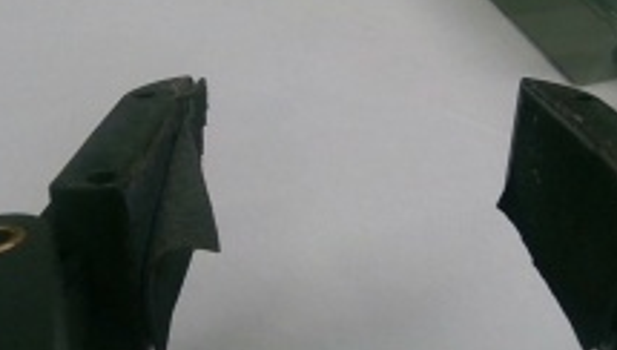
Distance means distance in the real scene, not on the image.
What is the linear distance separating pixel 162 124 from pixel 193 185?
0.013m

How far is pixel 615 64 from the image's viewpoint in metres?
0.225

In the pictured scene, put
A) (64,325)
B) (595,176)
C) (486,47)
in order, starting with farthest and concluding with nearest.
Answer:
(486,47) > (595,176) > (64,325)

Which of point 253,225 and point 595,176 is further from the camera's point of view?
point 253,225

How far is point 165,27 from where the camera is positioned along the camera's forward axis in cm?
21.8

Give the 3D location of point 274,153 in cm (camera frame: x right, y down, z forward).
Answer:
(-1.0, -0.6, 18.6)

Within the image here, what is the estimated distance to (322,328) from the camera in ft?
0.498

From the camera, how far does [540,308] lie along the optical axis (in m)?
0.165

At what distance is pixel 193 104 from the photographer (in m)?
0.107

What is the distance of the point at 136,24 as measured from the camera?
0.216 metres

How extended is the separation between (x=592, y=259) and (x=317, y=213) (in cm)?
9.4

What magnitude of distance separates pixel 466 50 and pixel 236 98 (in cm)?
9.3

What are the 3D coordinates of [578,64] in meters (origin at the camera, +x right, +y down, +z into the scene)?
(0.099, -0.041, 0.225)

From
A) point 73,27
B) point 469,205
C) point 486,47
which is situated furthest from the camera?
point 486,47

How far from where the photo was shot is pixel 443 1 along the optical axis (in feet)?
0.839

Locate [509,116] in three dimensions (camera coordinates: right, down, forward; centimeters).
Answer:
(7.0, -2.0, 21.4)

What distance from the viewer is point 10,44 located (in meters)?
0.200

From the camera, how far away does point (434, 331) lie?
6.12 inches

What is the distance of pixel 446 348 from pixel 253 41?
0.406ft

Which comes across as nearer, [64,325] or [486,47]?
[64,325]

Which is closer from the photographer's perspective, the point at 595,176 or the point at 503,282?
the point at 595,176

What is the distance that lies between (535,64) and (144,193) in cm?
19.3
